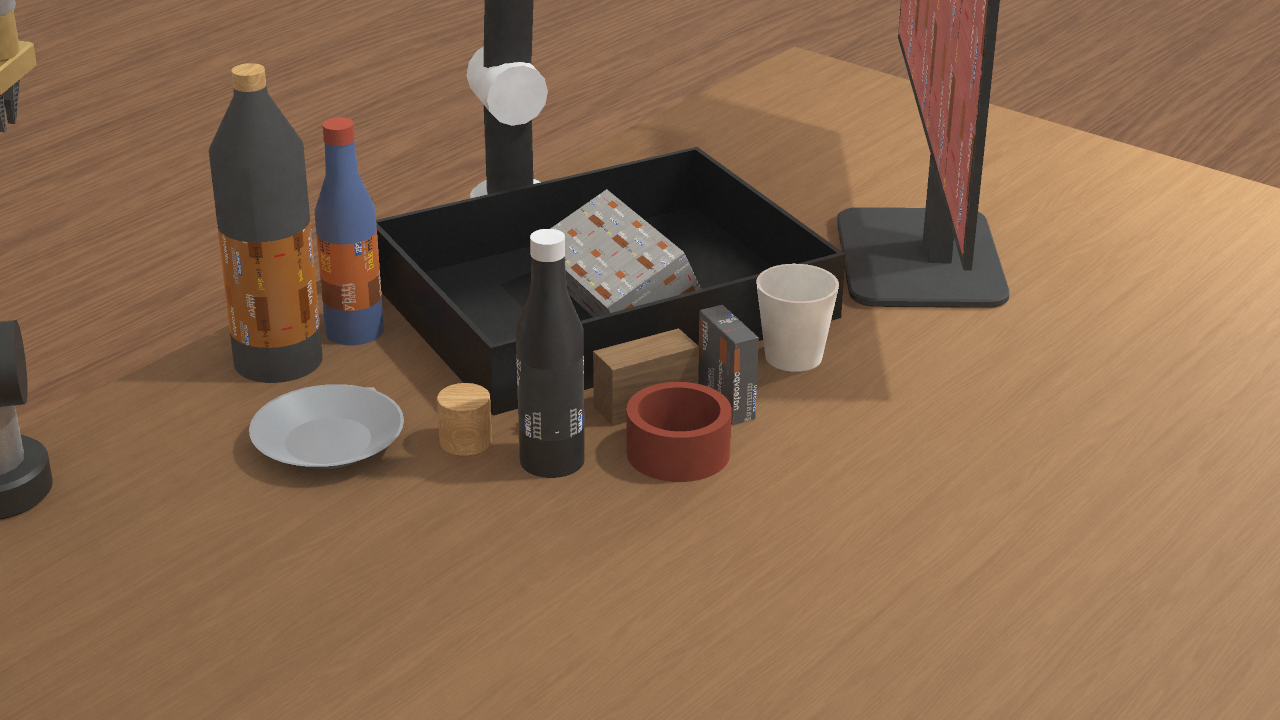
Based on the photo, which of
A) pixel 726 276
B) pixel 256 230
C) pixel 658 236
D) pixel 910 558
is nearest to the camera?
pixel 910 558

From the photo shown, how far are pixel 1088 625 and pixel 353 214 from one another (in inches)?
31.68

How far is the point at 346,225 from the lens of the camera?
1.912m

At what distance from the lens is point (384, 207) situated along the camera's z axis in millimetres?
3847

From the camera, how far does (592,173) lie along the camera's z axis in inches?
85.06

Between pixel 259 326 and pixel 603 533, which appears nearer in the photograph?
pixel 603 533

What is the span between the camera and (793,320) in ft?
6.238

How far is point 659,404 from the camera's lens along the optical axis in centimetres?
182.6

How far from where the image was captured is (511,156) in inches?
85.05

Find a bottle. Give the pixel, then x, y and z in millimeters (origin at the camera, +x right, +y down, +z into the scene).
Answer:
(550,366), at (-79, 6, 1717)

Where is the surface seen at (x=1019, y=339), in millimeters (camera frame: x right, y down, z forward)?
(389, -21, 1999)

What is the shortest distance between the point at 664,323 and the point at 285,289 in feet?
1.209

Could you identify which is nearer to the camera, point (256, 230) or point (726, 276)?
point (256, 230)

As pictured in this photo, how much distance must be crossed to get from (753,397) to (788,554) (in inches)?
8.56

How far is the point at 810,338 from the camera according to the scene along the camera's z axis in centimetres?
191.8

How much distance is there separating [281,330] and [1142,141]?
2690mm

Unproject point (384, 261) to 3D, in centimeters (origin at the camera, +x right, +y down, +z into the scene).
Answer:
(-26.7, -10.3, 204.3)

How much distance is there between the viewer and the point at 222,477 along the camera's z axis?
1.775 metres
